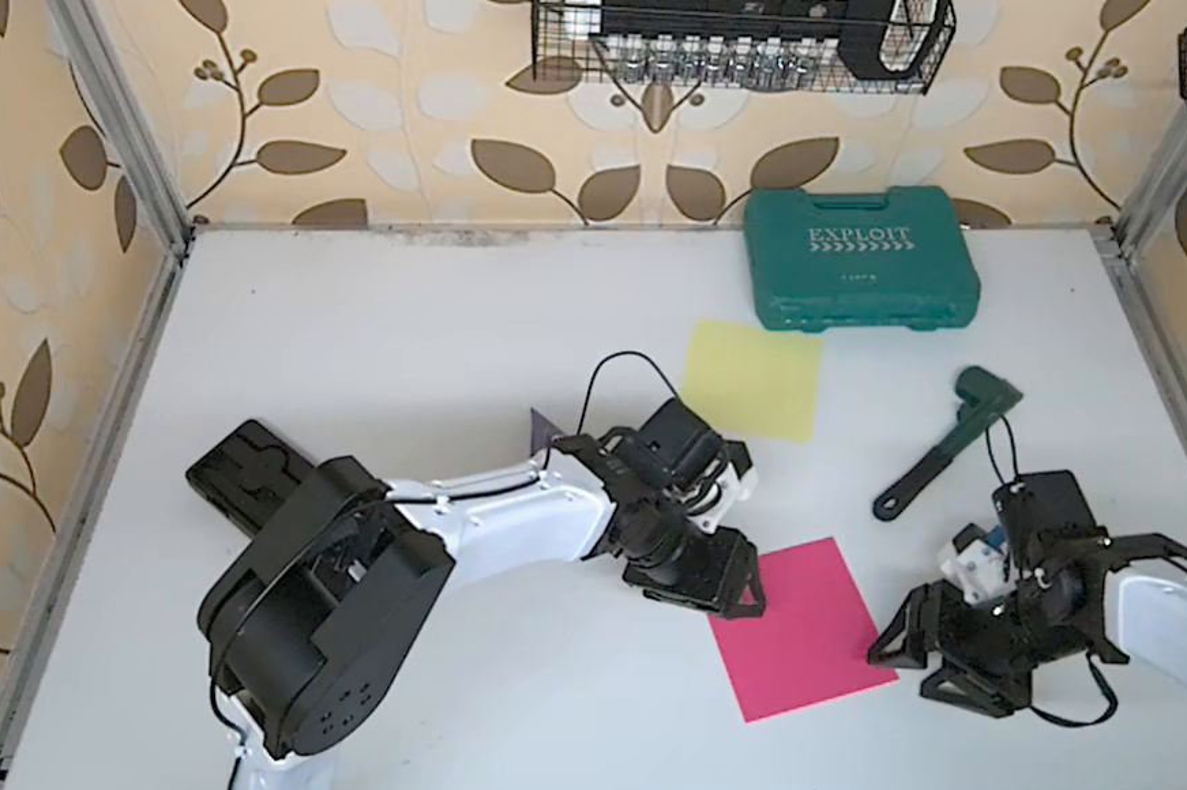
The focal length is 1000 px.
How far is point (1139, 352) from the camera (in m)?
1.116
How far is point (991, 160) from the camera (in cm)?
118.7
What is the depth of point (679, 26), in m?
0.866
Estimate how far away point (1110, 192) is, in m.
1.233
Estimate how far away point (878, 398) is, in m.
1.071
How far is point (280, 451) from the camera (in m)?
1.010
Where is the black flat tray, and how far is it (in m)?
(259, 467), 1.014 m
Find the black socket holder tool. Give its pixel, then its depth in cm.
(889, 7), 85.4 cm
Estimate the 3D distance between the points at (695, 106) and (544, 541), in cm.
66.0
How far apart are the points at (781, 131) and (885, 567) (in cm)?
50.2
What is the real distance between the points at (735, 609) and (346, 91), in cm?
70.1
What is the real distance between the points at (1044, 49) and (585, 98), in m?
0.498
